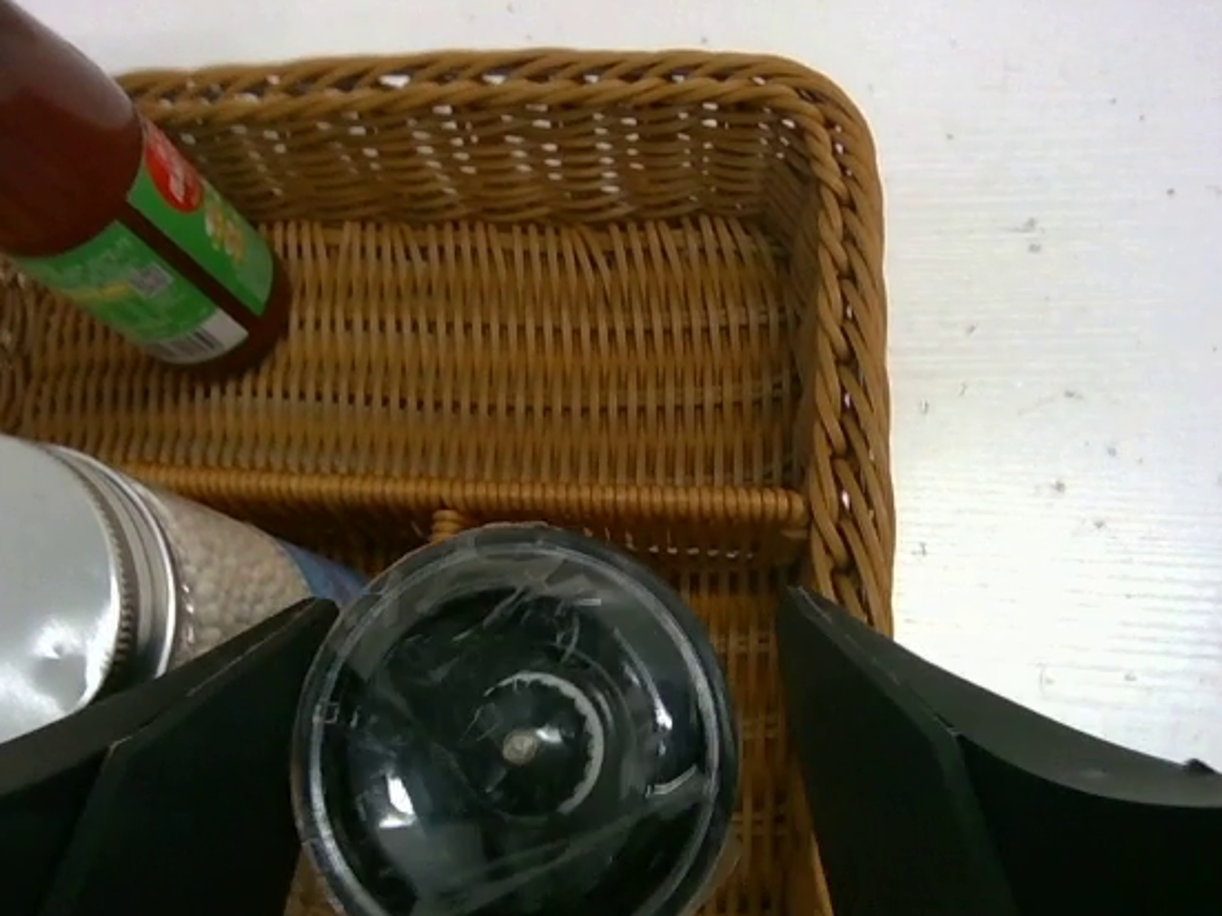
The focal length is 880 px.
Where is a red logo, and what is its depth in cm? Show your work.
Pixel: (171, 171)
Edges: (146, 142), (196, 205)
Apparent span = √((196 − 146)² + (205 − 142)²) = 80 px
Actual span ≈ 2.0 cm
Depth = focal length × actual span ÷ apparent span = 880 × 2.0 ÷ 80 = 22.0 cm
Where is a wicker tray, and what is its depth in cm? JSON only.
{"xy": [591, 287], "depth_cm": 28.2}
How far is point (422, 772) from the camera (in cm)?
11.2
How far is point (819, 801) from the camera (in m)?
0.13
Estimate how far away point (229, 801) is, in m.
0.10
